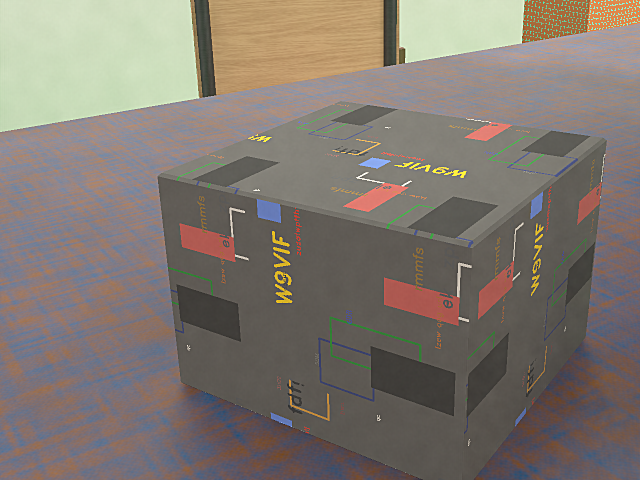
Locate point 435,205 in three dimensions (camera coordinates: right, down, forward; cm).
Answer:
(2.5, -0.7, 18.2)

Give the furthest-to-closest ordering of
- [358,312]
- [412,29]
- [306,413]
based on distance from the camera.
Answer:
[412,29]
[306,413]
[358,312]

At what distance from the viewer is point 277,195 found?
0.191 meters

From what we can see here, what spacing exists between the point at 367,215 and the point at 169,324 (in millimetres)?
108

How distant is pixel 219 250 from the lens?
0.672 ft

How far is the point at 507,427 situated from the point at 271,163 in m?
0.087

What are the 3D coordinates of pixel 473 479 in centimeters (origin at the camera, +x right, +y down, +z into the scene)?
(3.5, 5.4, 19.2)

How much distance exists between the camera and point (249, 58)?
5.559 ft

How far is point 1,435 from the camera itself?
0.214m

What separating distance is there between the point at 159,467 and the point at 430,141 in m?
0.108

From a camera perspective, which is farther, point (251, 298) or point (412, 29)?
point (412, 29)

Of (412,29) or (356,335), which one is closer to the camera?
(356,335)

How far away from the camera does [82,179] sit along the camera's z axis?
396 mm

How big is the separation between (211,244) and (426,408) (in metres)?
0.065

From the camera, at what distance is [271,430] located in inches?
8.36

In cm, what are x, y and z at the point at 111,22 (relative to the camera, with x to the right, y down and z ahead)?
(-82.9, -86.5, 335.9)

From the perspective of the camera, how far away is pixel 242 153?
221mm

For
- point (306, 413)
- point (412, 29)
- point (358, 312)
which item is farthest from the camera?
point (412, 29)

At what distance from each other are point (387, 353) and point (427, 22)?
361.9cm

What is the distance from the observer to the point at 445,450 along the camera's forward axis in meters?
0.185

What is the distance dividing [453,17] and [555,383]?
3614 millimetres

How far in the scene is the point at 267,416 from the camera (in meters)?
0.216
